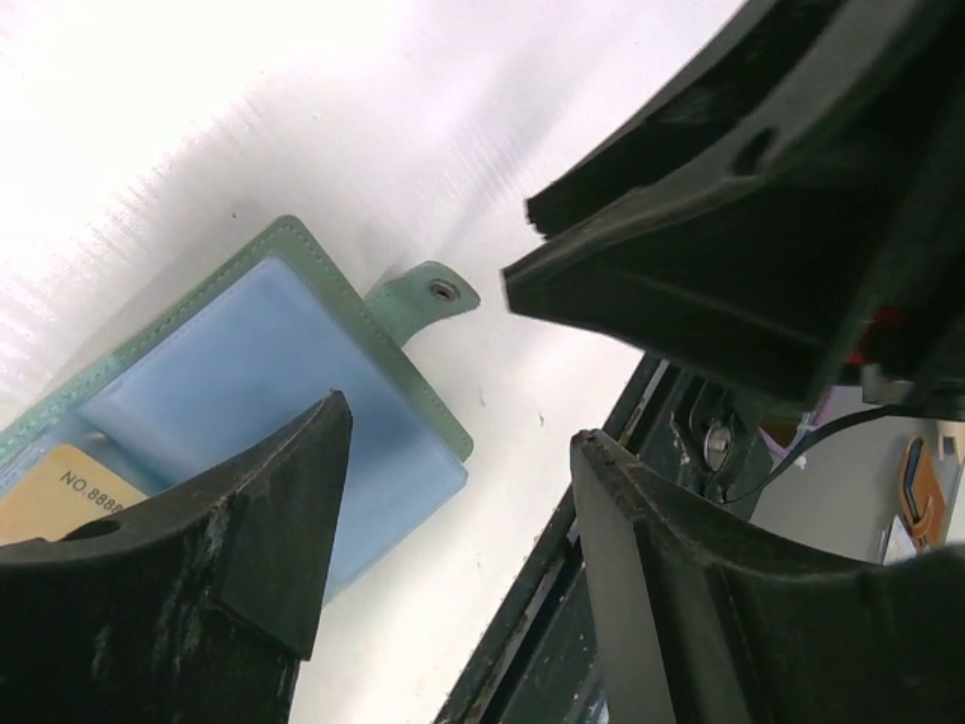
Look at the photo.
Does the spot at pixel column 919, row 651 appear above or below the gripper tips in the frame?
The spot at pixel column 919, row 651 appears below the gripper tips in the frame.
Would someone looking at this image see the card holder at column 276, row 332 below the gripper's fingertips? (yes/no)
No.
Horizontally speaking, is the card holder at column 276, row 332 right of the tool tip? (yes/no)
No.
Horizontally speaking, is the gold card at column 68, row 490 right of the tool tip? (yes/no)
No.
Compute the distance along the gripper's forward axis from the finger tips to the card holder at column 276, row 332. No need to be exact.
3cm from the fingertips.
